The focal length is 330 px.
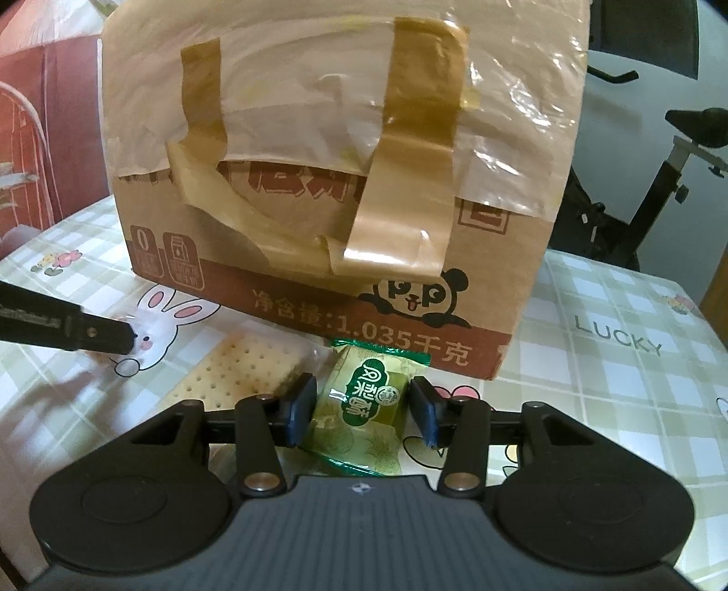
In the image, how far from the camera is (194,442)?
0.224 ft

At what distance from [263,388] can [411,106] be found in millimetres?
131

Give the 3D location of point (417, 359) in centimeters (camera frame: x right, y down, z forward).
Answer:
(2.7, 2.8, 16.0)

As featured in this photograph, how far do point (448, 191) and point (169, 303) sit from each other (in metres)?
0.206

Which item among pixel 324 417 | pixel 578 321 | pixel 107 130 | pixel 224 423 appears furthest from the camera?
pixel 578 321

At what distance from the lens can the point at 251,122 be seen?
133mm

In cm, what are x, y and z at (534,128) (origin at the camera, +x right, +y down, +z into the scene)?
(6.3, -6.2, 10.0)

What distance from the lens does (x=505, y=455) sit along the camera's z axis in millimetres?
134

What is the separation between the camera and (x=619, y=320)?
225 millimetres

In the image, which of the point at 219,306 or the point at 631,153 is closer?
the point at 219,306

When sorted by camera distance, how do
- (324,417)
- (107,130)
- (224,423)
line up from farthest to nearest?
(107,130)
(324,417)
(224,423)

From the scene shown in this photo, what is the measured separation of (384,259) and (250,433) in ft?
0.185

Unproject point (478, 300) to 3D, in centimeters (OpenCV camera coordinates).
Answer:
(5.3, 0.0, 14.7)

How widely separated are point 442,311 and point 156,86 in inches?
7.79

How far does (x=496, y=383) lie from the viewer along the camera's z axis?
6.78 inches

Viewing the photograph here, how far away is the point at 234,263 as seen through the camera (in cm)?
18.7

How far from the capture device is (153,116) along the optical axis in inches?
5.79

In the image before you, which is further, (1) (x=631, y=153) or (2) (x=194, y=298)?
(1) (x=631, y=153)

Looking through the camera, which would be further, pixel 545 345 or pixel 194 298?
pixel 194 298

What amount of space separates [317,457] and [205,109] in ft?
0.545

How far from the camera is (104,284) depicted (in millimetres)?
233

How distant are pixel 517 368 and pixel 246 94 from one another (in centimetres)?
20.2

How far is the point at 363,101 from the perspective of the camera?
4.48 inches
